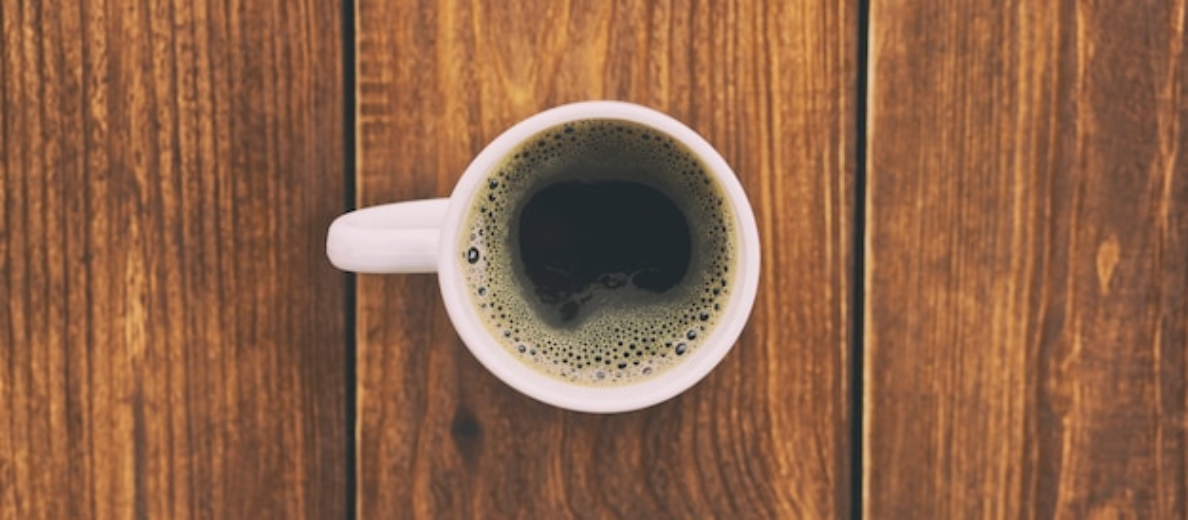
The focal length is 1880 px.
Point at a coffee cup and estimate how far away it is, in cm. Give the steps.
Position in the image: (581, 257)
Endpoints: (327, 238), (756, 268)
Size in the image = √((756 - 327)² + (268 - 238)²) = 430 px
Actual size ≈ 12.2 cm
Depth = focal length · actual size / size in the image = 1880 · 12.2 / 430 = 53.3 cm
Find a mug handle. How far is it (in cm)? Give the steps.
Position in the image: (388, 238)
Endpoints: (327, 249), (441, 228)
Size in the image = √((441 - 327)² + (249 - 228)²) = 116 px
Actual size ≈ 3.1 cm
Depth = focal length · actual size / size in the image = 1880 · 3.1 / 116 = 50.2 cm
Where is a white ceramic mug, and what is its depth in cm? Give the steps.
Position in the image: (441, 253)
Endpoints: (331, 230), (756, 291)
Size in the image = √((756 - 331)² + (291 - 230)²) = 429 px
Actual size ≈ 11.6 cm
Depth = focal length · actual size / size in the image = 1880 · 11.6 / 429 = 50.8 cm
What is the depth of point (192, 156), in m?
0.559
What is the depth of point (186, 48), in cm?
55.7
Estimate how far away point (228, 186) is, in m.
0.559
